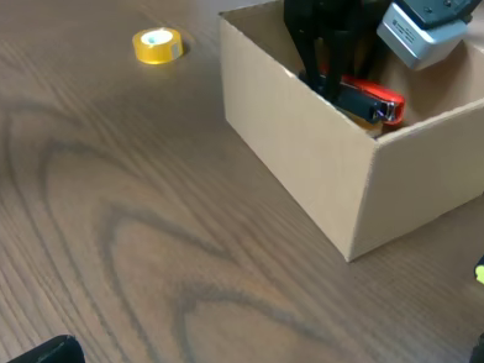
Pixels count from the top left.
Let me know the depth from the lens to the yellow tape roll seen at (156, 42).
45.0 centimeters from the camera.
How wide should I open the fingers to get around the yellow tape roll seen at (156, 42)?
About 5.3 centimeters across.
